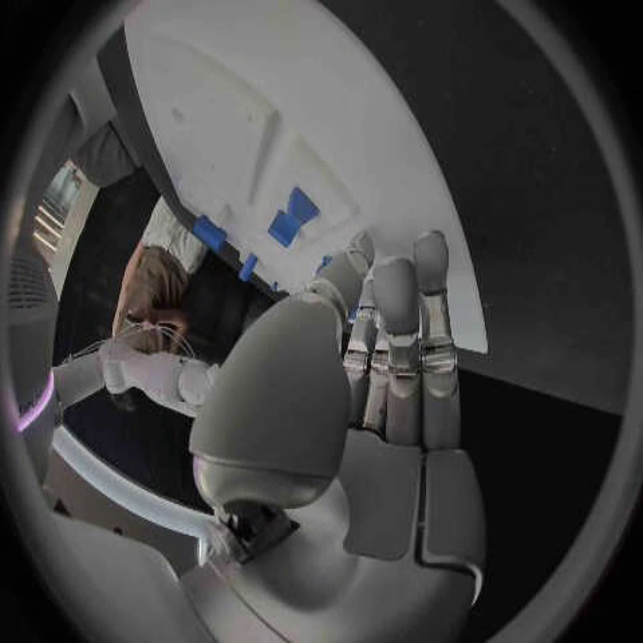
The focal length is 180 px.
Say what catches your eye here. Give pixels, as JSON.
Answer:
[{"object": "board", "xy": [336, 107]}]

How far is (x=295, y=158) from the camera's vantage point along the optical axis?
0.288 feet

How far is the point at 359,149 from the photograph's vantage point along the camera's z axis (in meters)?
0.07

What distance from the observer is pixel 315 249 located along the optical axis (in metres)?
0.18

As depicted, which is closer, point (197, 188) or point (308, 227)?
point (308, 227)

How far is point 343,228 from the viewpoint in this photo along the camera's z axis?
0.423 ft

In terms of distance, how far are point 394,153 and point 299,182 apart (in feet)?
0.20

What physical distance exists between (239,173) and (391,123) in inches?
4.75

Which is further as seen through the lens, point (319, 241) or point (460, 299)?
point (319, 241)

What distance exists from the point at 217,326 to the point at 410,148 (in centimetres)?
122.7

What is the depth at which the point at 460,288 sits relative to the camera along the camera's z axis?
108 mm

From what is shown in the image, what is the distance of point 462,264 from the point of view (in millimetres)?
91

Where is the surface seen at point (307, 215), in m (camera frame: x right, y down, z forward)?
(-0.011, -0.054, 0.109)

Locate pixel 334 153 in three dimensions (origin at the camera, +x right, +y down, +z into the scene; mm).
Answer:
(5, -71, 82)

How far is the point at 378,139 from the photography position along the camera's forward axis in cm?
6.5

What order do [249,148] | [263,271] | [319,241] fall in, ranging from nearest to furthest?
[249,148] < [319,241] < [263,271]

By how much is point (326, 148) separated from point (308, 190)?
1.04 inches

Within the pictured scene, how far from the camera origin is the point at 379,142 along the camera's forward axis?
2.59 inches
